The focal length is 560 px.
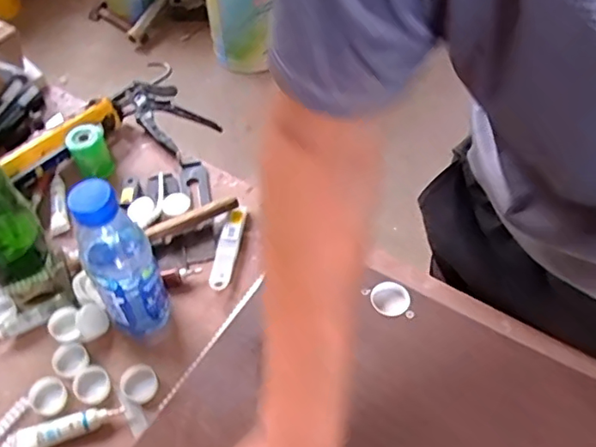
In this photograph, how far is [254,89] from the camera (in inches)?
86.26

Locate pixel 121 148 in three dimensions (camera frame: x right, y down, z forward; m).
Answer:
(-0.260, -0.110, 0.807)

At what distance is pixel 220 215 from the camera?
28.15 inches

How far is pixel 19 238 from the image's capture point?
2.074 ft

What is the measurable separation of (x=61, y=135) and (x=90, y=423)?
396 millimetres

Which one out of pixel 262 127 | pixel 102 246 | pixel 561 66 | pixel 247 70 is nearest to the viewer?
pixel 561 66

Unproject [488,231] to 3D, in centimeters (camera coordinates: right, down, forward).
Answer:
(19.6, 0.8, 58.2)

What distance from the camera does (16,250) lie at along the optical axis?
64.0 cm

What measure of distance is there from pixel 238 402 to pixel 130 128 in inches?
20.37

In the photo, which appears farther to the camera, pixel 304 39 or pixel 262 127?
pixel 262 127

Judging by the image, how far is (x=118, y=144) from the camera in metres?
0.815

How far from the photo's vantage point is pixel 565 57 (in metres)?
0.230

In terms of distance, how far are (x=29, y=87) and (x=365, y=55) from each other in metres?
0.763

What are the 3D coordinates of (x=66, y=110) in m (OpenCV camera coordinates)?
(-0.365, -0.179, 0.863)

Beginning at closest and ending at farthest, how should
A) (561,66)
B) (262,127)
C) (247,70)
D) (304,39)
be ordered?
(561,66)
(304,39)
(262,127)
(247,70)

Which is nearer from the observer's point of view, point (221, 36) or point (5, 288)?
point (5, 288)

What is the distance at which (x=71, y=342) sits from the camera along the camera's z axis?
60.7cm

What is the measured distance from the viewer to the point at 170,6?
242.6 cm

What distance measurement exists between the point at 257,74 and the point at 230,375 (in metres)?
1.867

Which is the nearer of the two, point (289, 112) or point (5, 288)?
point (5, 288)

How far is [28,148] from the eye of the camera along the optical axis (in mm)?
728

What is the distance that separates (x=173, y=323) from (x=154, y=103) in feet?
1.232

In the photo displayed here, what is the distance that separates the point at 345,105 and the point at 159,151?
51.1 centimetres
